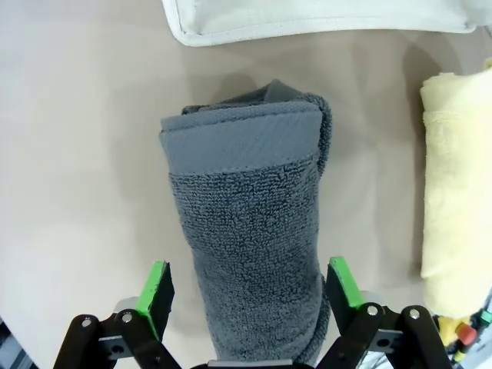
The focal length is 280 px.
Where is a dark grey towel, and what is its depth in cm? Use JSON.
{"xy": [250, 215], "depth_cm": 12.7}
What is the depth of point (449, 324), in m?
0.413
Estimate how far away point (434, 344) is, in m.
0.067
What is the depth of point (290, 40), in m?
0.178
